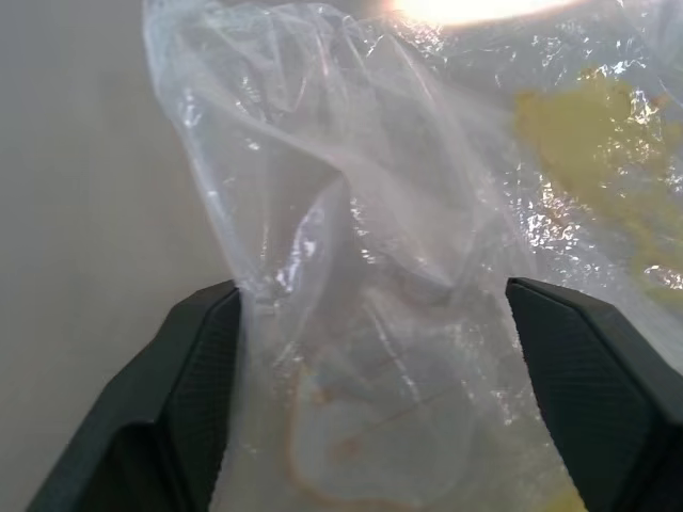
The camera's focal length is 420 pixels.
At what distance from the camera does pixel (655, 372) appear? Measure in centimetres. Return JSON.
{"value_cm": 6.1}

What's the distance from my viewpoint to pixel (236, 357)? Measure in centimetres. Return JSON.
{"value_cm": 8.5}

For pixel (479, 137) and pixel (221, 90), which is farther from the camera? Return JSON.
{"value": "pixel (479, 137)"}

